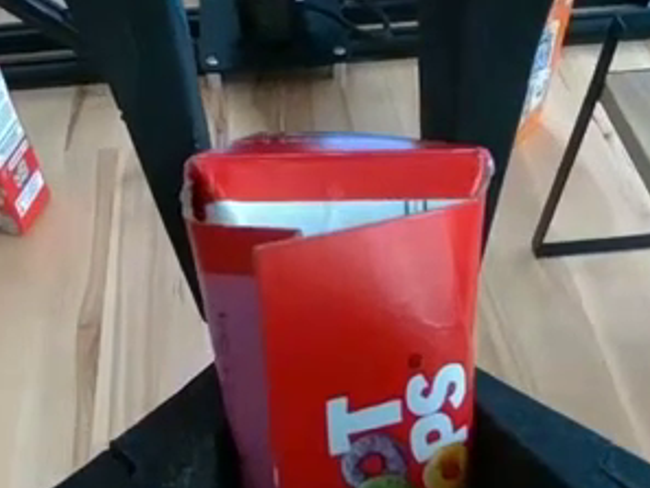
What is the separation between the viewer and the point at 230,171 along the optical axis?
3.24 inches

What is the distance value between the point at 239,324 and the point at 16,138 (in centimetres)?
44.2

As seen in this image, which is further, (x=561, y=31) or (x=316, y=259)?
(x=561, y=31)

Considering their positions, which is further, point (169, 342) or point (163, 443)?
point (169, 342)

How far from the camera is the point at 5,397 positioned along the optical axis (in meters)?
0.420

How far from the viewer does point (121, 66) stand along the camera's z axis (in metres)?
0.104

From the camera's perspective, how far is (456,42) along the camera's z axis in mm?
108

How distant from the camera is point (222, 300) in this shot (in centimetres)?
8.2

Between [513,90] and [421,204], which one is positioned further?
[513,90]

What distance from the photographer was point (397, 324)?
81 mm

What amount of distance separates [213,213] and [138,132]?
3.2 cm

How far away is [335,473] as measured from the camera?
82 millimetres

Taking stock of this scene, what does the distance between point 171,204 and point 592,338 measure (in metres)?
0.398

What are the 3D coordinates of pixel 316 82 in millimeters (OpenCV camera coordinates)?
(-9, -139, 614)

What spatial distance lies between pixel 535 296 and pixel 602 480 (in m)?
0.422

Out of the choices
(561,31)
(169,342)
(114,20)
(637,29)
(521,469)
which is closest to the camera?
(521,469)

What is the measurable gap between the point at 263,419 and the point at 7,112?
43.8 cm

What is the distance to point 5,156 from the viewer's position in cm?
45.9

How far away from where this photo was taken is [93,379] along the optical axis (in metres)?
0.429

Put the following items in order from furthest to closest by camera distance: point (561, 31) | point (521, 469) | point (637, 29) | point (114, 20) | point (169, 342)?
1. point (637, 29)
2. point (561, 31)
3. point (169, 342)
4. point (114, 20)
5. point (521, 469)

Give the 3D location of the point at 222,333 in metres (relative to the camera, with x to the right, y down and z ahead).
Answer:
(-0.012, 0.011, 0.084)

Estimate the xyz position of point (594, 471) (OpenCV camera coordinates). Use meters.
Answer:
(0.026, 0.022, 0.069)

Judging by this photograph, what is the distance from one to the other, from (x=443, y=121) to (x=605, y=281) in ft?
1.332
